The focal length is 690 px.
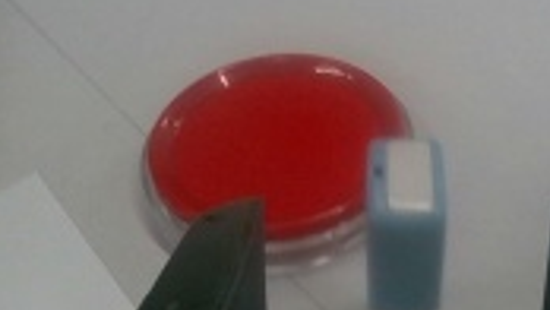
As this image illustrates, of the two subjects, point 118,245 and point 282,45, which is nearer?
point 118,245

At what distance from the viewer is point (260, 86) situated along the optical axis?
0.735ft

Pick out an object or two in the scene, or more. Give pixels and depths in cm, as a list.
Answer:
- stamp (406, 264): 13.1 cm

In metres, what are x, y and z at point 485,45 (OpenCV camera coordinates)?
(0.076, -0.039, 0.246)

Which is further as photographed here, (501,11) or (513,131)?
(501,11)

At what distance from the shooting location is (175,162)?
0.674 feet

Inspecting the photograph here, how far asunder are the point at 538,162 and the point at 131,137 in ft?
0.43

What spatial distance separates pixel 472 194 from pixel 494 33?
8.1cm

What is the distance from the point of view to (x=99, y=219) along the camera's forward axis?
0.694 feet

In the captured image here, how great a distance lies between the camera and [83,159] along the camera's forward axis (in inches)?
9.13

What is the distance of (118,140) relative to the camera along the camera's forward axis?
0.776 ft

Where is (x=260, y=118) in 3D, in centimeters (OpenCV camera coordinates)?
(-0.4, -1.1, 21.5)

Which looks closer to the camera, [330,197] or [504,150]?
[330,197]

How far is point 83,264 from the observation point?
20.0 centimetres

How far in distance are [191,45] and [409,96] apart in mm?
88

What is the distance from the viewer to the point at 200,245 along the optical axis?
0.293 ft

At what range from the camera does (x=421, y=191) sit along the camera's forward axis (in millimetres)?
127

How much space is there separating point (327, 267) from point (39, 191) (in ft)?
0.32
